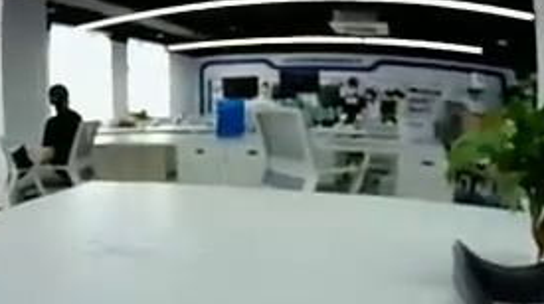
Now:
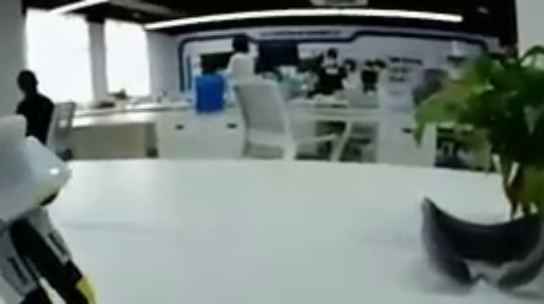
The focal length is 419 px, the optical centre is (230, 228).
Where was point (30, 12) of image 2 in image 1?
[55, 27]
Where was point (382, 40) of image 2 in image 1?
[402, 70]
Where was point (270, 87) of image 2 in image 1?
[292, 115]
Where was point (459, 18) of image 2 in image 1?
[479, 50]
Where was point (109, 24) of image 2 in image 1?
[132, 43]
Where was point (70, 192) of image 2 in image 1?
[93, 212]
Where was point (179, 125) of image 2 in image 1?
[199, 149]
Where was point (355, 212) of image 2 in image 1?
[380, 247]
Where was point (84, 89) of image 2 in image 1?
[105, 107]
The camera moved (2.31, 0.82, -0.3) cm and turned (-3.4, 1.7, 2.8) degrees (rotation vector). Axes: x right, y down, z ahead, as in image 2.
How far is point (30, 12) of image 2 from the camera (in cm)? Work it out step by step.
Same point in image 1: (55, 27)
Lens distortion: too large to triangulate
Depth ≈ 402.9 cm
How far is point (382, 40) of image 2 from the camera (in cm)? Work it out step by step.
Same point in image 1: (402, 70)
Lens distortion: too large to triangulate
Depth ≈ 448.3 cm
